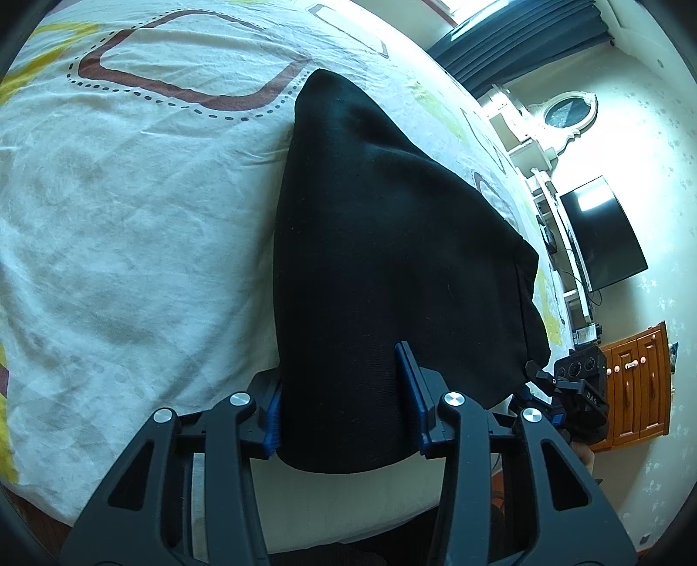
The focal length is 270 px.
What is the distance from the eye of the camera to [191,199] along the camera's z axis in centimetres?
12.1

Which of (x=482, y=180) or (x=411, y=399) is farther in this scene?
(x=482, y=180)

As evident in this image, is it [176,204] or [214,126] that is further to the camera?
[214,126]

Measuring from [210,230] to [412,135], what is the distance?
308mm

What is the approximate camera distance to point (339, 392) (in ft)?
0.301

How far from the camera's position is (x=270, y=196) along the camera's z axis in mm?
152

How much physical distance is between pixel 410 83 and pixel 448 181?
0.449 meters

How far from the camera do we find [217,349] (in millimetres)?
108

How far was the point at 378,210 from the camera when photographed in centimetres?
13.4

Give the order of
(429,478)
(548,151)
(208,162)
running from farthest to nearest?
(548,151), (429,478), (208,162)

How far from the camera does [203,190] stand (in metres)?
0.126

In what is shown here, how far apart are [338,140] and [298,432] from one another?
0.469 feet

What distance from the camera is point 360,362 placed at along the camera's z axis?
0.099m

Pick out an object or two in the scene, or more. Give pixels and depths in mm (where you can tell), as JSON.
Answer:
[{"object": "black pants", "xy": [392, 261], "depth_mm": 131}, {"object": "bed", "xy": [131, 209], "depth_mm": 98}, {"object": "wooden cabinet", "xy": [632, 388]}]

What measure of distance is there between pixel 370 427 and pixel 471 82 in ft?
11.007

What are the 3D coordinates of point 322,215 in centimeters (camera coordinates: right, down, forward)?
(-1.1, -2.9, 11.5)

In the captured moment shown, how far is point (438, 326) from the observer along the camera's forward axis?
14.4cm

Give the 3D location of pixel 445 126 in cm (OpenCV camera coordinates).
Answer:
(20.3, -32.2, 46.4)
